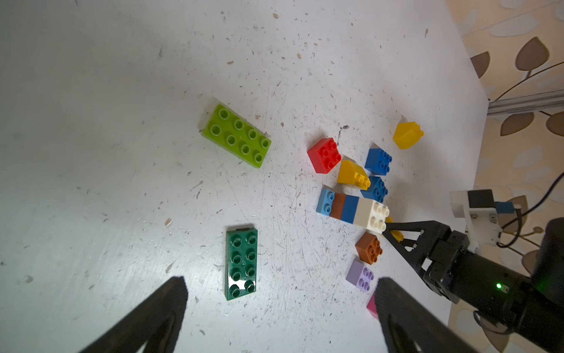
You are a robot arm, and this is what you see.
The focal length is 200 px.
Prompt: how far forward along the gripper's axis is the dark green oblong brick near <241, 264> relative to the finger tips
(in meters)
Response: ~0.079 m

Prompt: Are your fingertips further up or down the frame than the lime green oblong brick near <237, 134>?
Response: down

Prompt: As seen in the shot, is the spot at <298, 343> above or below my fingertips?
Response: below

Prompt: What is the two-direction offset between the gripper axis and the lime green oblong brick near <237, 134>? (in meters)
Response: left: 0.043 m / up: 0.036 m

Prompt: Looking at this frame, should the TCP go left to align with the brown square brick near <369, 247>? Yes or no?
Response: no

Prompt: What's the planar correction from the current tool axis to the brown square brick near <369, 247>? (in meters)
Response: right: 0.135 m / down: 0.138 m

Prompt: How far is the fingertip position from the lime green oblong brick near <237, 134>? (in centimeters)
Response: ~13.8 cm

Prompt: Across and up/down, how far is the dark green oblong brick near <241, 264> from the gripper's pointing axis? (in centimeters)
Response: left: 4.0 cm / down: 7.7 cm

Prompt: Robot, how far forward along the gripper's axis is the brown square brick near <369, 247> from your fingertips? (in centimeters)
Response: ~15.9 cm

